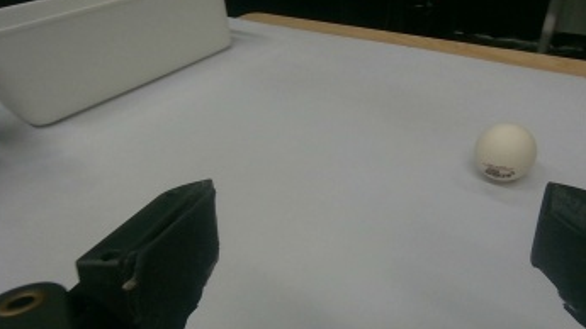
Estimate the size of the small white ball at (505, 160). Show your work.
Physical size ≈ 3.8 cm
Endpoints: (505, 124), (505, 182)
Size in the image = 182 − 124 = 58 px
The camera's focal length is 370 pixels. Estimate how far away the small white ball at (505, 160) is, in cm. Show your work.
Depth = focal length × physical size / size in the image = 370 × 3.8 / 58 = 24.2 cm
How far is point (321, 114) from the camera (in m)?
0.352
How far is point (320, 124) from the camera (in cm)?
33.8
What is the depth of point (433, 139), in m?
0.304
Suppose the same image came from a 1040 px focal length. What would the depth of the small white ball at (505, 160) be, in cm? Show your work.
Depth = focal length × physical size / size in the image = 1040 × 3.8 / 58 = 68.1 cm
